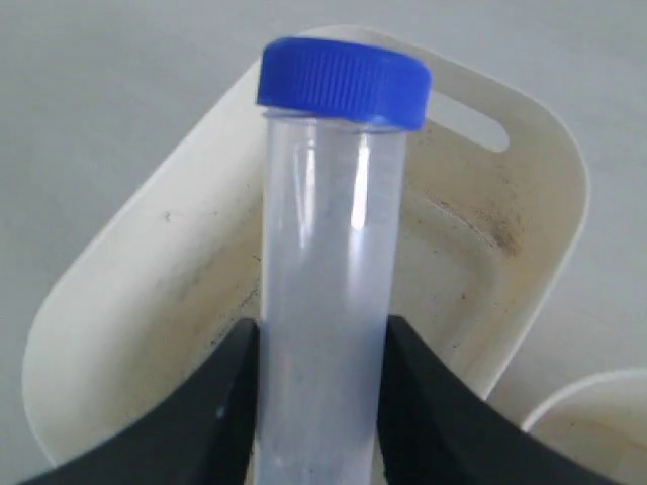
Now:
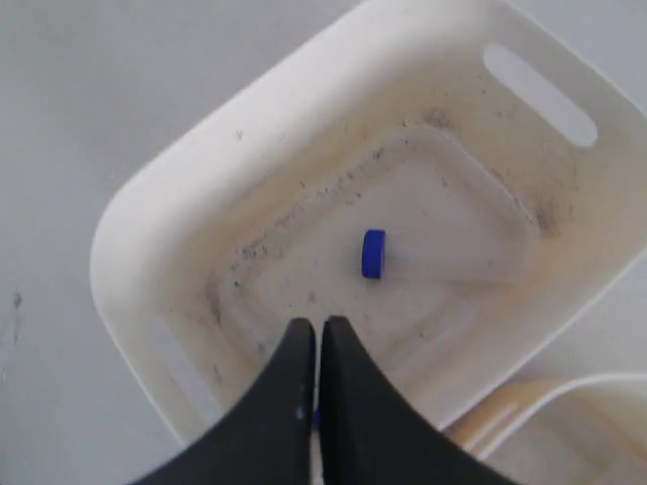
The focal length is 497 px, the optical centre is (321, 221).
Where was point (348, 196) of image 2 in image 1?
hidden
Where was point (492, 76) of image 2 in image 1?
hidden
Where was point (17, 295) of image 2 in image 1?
out of view
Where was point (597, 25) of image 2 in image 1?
[505, 50]
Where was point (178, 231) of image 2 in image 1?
[126, 330]
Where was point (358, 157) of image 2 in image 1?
hidden
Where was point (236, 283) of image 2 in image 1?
hidden
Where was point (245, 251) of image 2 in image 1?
[213, 340]
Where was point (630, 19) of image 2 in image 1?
[534, 37]
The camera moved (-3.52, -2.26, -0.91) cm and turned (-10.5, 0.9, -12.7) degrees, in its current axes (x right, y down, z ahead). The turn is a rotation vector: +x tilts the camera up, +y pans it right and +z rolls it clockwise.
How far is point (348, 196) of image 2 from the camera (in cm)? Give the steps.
In image 1: hidden, so can't triangulate
Depth ≈ 36.8 cm
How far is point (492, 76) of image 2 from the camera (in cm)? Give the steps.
In image 1: hidden, so can't triangulate
Depth ≈ 28.1 cm
